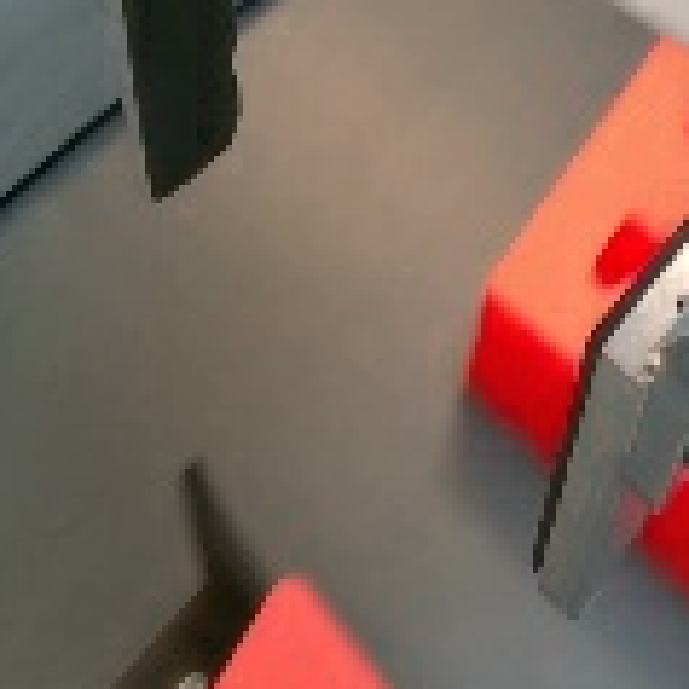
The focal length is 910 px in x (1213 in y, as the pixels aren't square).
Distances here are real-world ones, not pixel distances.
The Euclidean distance from the spot at (413,332) to the spot at (217,217) measures 4 inches.
The z-distance from the camera to the spot at (217,217) is 16 inches.
In this image, the depth of the spot at (413,332) is roughly 15 inches.
In camera coordinates, the spot at (651,188) has a depth of 14 inches.
Comparing how far the spot at (419,165) and the spot at (205,130) are from the camera, the nearer is the spot at (205,130).
